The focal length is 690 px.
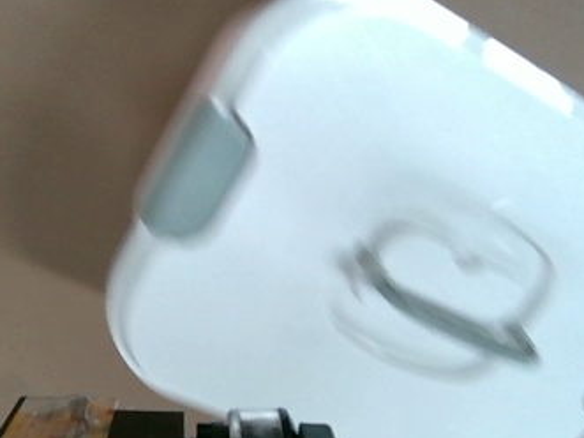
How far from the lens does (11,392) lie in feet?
1.652

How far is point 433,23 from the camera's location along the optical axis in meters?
0.324

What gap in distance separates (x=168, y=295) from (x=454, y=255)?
15.5cm

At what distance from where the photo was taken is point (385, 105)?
0.330 metres

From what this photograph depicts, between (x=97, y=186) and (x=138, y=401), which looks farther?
(x=138, y=401)

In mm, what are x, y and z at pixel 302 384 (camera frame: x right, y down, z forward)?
(5, 92, 386)

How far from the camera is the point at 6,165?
1.425ft

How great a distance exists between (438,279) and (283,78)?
14.7cm

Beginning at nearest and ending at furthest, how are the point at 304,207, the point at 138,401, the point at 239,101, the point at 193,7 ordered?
the point at 239,101 < the point at 304,207 < the point at 193,7 < the point at 138,401

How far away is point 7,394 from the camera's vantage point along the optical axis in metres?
0.503

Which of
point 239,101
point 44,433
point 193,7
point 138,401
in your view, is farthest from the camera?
point 138,401

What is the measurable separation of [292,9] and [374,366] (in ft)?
0.666

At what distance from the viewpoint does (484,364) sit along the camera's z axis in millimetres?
418

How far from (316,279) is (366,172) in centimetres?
6.2

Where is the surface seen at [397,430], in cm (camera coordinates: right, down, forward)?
(6.1, 12.6, 42.1)

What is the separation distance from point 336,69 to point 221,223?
0.291 ft

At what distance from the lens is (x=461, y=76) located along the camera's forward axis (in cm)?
33.6

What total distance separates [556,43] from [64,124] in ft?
1.165

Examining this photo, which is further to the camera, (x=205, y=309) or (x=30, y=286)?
(x=30, y=286)

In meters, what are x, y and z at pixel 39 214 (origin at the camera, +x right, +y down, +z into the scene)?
(-0.175, -0.003, 0.455)

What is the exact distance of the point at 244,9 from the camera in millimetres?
443

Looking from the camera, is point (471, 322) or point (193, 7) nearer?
point (471, 322)

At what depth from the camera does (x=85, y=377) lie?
517 millimetres
